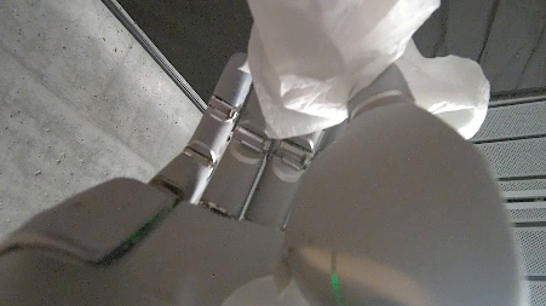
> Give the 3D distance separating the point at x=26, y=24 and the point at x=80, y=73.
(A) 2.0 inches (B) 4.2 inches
(B)
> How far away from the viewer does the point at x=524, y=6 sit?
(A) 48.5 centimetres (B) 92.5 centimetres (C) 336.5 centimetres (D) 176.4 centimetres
(A)
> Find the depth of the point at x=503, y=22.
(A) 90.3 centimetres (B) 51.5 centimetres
(B)
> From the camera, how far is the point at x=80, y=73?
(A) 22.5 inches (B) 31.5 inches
(A)
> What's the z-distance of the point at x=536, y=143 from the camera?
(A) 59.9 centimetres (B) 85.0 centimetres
(B)
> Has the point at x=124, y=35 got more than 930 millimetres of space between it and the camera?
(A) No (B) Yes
(A)
